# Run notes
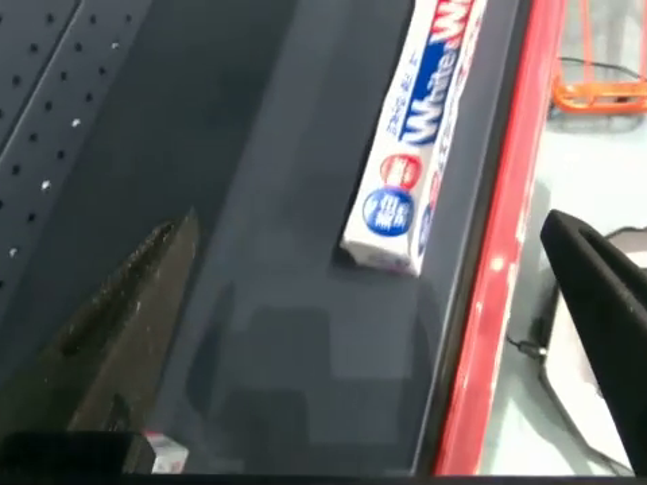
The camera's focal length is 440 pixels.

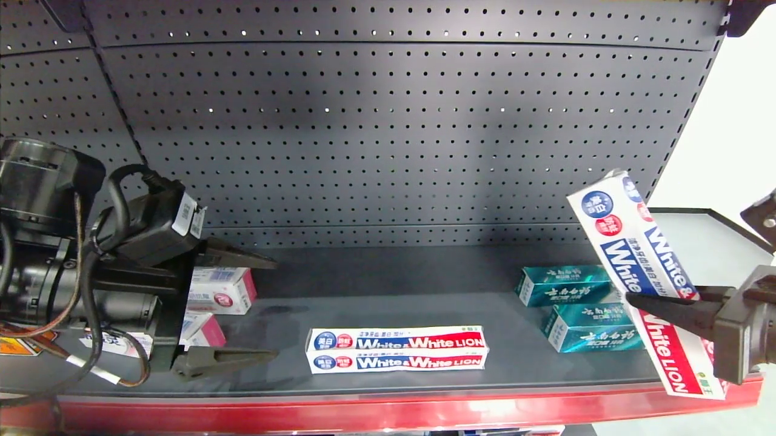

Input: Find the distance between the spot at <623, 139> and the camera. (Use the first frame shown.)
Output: 40.6 in
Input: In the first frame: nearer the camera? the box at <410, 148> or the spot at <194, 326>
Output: The box at <410, 148>
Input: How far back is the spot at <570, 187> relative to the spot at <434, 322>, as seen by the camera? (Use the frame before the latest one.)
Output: 31.7 in
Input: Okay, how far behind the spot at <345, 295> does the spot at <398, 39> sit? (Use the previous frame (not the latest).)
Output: 2.1 in
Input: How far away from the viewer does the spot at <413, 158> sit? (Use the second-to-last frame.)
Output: 8.5 in
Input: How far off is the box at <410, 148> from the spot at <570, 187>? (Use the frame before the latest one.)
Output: 38.6 in
